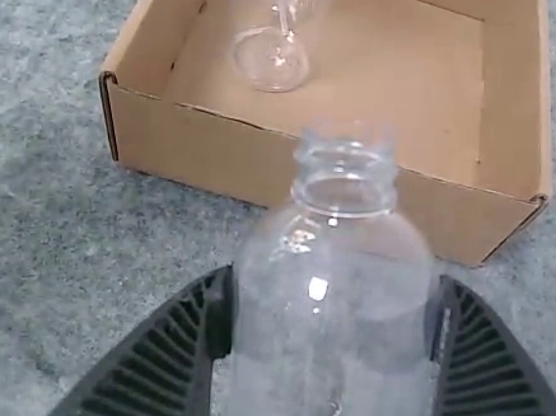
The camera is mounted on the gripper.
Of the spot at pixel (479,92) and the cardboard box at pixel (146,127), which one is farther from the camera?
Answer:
spot at pixel (479,92)
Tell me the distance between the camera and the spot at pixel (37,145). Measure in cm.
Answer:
23
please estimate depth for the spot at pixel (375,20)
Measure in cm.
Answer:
30
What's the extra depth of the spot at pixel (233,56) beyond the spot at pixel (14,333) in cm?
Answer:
7
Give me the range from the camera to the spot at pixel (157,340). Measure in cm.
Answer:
11
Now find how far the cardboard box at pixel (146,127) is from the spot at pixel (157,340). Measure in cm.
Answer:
11
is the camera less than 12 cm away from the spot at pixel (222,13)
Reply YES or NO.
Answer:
NO
